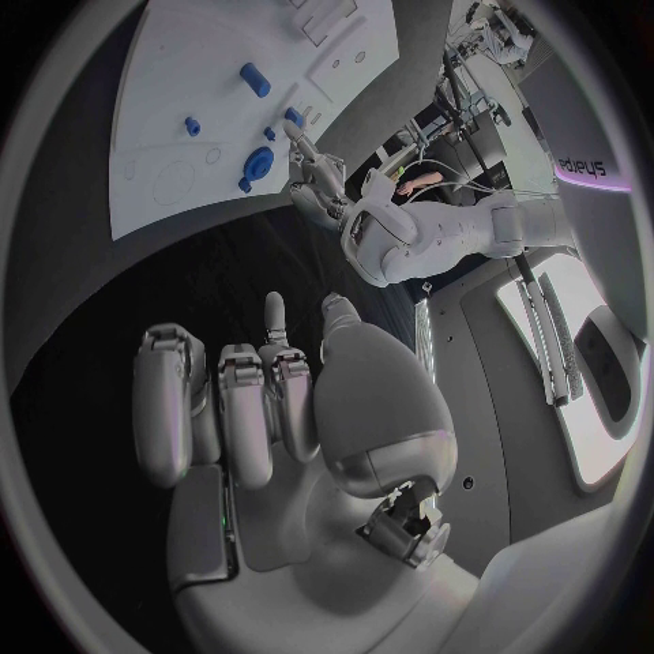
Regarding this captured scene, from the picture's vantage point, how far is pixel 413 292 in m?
2.958

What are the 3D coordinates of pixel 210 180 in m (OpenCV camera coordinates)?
(-0.174, -0.182, 0.220)

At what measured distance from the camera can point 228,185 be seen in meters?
0.263

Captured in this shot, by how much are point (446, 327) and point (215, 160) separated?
257.1 centimetres

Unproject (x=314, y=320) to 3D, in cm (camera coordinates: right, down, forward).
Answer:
(-3.8, -2.1, 84.6)

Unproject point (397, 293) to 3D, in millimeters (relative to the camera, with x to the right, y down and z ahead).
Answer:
(1029, -363, 2385)

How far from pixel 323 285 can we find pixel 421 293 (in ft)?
8.474

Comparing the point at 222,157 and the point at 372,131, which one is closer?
the point at 222,157

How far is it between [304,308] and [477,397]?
1536 mm

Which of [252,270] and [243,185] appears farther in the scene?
[252,270]

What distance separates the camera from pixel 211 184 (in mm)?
229

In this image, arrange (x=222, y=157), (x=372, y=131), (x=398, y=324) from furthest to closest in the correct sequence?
(x=398, y=324) > (x=372, y=131) > (x=222, y=157)

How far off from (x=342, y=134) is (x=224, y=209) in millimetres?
337

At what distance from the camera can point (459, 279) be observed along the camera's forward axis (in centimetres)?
250.6

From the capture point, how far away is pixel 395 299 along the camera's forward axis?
7.322ft

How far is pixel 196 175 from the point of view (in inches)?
7.43

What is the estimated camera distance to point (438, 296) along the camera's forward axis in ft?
8.847

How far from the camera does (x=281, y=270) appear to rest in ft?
2.600

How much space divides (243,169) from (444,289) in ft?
10.750

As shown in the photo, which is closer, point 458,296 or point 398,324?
point 398,324

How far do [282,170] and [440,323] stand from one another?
99.34 inches

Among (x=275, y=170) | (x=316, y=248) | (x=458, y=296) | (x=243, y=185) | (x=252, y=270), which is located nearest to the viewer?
(x=243, y=185)

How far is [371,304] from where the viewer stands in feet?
4.982
